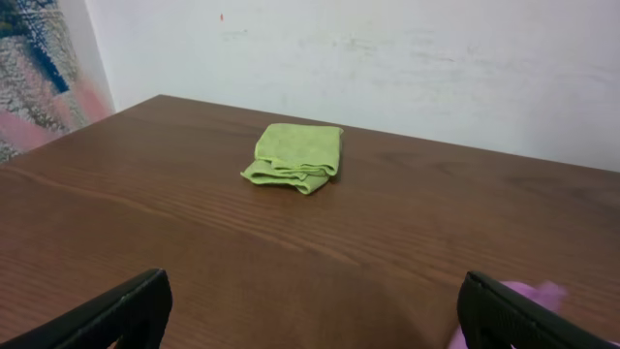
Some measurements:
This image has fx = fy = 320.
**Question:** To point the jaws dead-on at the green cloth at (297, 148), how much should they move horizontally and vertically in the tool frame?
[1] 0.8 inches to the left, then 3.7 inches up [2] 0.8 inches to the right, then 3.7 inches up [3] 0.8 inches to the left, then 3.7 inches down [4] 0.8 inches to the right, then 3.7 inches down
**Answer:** 3

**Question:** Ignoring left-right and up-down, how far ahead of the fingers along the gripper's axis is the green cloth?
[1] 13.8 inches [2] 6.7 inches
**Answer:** 1

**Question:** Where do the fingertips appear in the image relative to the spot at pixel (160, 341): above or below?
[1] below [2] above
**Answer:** 2

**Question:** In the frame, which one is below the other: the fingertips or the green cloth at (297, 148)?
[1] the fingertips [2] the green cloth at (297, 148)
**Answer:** 1

